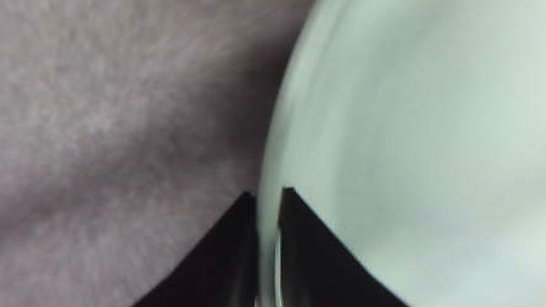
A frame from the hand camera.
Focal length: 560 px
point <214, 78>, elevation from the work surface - 0 mm
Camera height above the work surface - 129 mm
